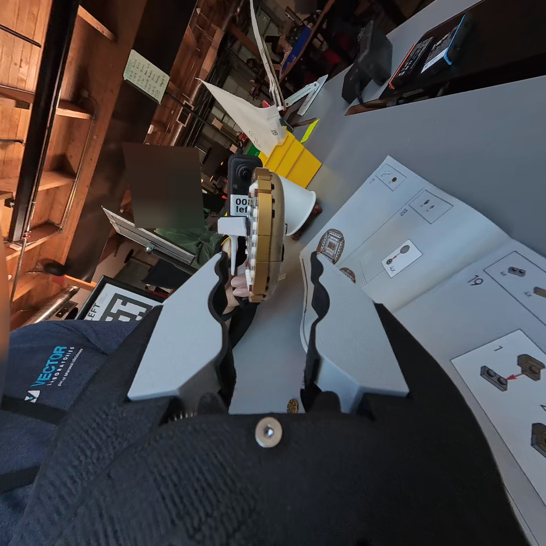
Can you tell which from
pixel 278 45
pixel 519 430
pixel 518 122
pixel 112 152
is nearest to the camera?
pixel 519 430

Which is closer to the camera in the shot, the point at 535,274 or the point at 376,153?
the point at 535,274

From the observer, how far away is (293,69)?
12.721 ft

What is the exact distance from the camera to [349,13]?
9.246 feet

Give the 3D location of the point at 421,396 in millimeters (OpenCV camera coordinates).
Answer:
(39, 33, 60)

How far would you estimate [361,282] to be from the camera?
20.3cm

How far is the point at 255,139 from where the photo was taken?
0.521 m

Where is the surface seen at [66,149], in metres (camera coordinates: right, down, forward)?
(-3.837, -2.292, 4.249)

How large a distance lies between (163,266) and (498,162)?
158.5 cm

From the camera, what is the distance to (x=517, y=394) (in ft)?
0.351

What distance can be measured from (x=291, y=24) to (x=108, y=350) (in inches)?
181.03

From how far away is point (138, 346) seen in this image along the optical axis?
2.93 inches

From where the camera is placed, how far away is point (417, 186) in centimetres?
21.8

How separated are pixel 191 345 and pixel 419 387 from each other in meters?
0.068

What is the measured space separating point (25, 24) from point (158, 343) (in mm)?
4737

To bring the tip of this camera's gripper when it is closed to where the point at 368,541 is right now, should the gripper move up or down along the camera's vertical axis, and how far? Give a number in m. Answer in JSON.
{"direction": "down", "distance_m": 0.057}

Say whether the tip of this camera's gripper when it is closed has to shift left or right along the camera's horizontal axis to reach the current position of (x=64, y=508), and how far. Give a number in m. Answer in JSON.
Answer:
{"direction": "left", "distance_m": 0.037}

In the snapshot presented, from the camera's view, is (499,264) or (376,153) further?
(376,153)

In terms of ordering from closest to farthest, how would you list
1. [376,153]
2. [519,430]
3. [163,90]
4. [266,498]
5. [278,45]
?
[266,498] < [519,430] < [376,153] < [163,90] < [278,45]

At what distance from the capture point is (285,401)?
246 mm

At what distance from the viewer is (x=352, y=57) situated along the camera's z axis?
133.15 inches

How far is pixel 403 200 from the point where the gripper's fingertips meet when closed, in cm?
16.0

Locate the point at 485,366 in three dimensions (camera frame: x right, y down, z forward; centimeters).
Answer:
(11.2, 4.9, 12.1)

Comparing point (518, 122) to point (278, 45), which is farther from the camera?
point (278, 45)

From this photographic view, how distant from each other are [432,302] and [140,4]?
223.62 inches

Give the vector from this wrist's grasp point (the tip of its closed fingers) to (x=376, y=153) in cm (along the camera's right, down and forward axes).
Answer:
(14.2, -14.9, 15.7)

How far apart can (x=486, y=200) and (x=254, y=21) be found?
1069 mm
